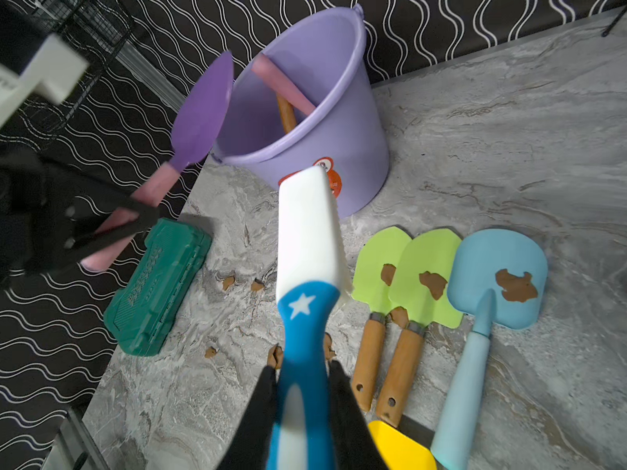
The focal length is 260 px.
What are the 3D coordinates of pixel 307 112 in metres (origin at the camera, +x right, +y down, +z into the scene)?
(-0.010, -0.164, 0.373)

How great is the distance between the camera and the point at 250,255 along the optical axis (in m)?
0.471

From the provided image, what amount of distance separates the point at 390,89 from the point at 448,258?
306 mm

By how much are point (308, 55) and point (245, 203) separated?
286 millimetres

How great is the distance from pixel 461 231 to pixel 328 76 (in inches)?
10.26

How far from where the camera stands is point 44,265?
6.41 inches

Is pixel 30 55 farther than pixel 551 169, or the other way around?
pixel 551 169

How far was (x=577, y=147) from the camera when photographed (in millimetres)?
283

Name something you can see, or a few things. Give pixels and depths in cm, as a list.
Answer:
- bucket (344,134): 27.6 cm
- brush (304,228): 13.9 cm

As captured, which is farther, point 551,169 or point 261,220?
point 261,220

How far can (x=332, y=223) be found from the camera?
13.6cm

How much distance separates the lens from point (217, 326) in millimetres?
440

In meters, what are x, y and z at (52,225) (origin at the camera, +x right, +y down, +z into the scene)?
(-0.166, -0.006, 0.159)

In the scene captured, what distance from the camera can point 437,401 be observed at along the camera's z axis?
10.12 inches

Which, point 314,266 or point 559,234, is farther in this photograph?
point 559,234

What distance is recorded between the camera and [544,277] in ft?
0.789

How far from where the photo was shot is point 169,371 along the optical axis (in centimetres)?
45.2

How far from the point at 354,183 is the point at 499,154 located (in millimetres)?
173
